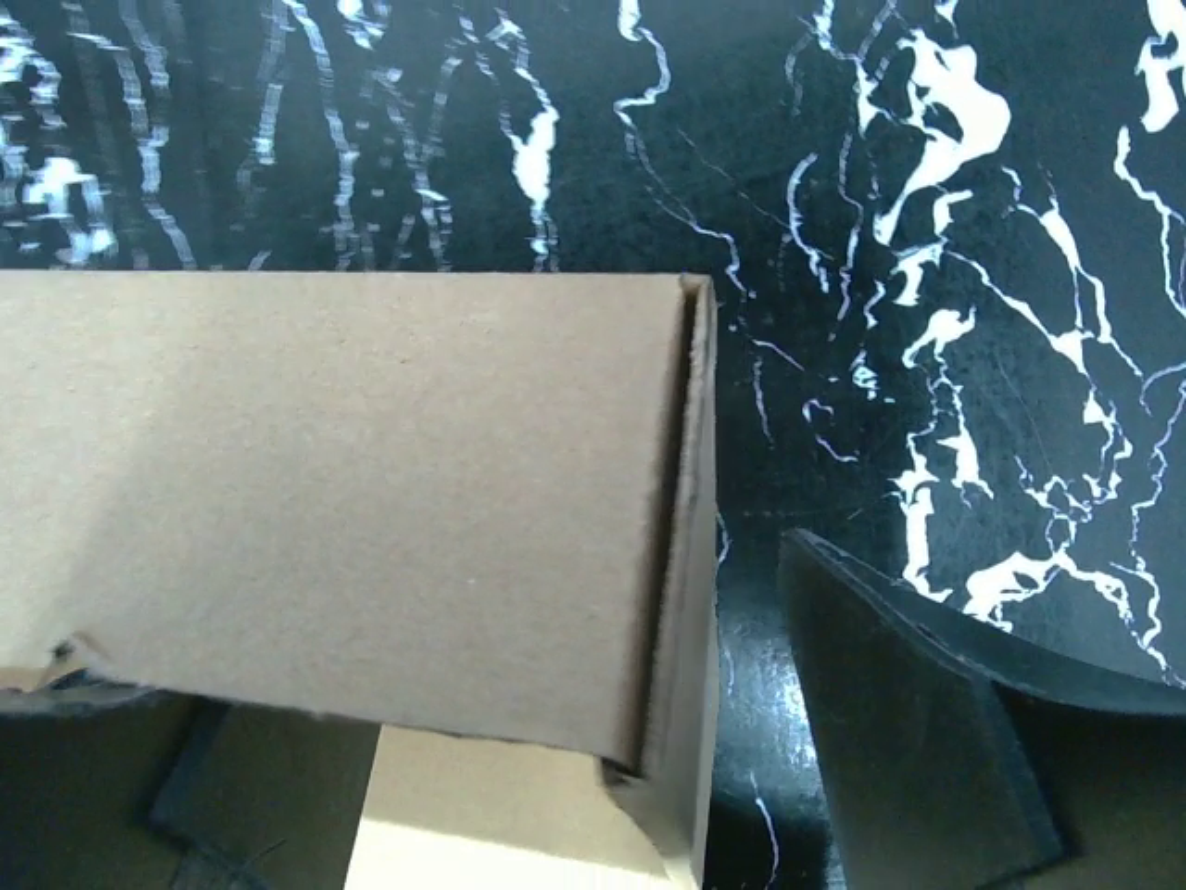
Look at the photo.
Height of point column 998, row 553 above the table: 0 millimetres.
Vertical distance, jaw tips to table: 90 millimetres.
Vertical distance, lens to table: 232 millimetres.
